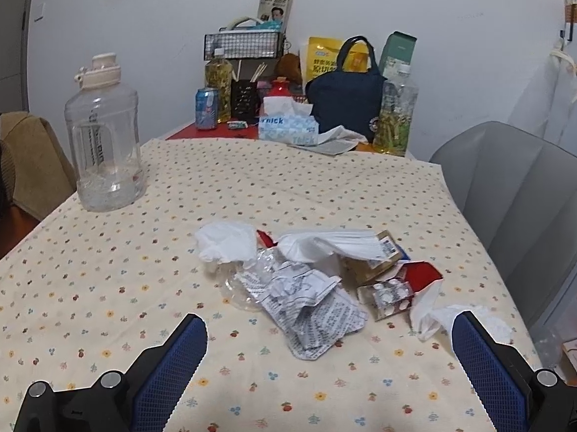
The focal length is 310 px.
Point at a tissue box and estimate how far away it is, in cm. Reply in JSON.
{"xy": [298, 131], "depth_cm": 66.5}
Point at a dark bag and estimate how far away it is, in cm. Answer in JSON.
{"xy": [345, 99], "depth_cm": 74.1}
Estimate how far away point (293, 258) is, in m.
0.26
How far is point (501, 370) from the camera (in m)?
0.07
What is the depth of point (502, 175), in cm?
68.1
